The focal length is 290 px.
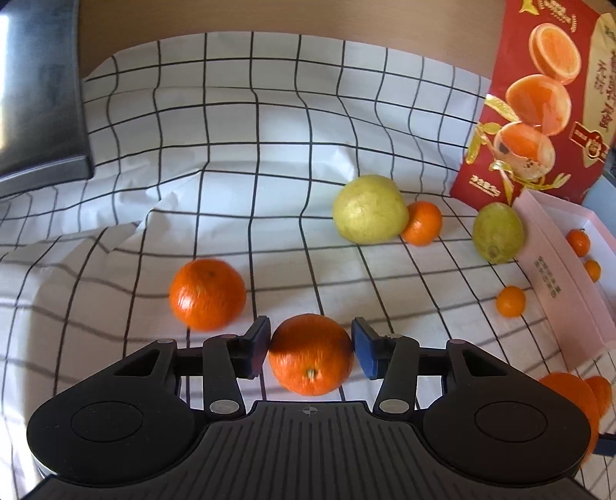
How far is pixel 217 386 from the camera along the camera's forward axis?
2.69 inches

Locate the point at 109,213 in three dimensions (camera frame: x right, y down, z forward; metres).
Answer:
(-0.180, -0.037, 0.216)

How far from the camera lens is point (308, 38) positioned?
0.749ft

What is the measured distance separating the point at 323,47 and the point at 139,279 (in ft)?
0.900

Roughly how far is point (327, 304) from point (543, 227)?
9.48 inches

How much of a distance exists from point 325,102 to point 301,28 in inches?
3.35

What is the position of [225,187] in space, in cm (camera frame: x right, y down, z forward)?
(-7.0, -5.6, 23.2)

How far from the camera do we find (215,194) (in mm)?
231

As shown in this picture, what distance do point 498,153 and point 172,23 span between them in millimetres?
377

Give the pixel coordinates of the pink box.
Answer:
[566, 285]

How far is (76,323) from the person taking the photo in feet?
0.465

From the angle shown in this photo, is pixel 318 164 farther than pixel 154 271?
Yes

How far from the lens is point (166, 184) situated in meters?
0.229

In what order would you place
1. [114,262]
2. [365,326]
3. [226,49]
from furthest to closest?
[226,49]
[114,262]
[365,326]

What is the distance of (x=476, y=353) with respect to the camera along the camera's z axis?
3.14 inches

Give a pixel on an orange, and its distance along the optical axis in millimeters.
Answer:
(310, 356), 120 millimeters

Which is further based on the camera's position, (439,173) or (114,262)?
(439,173)

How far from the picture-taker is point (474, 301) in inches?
8.72

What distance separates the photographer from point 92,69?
0.594 ft
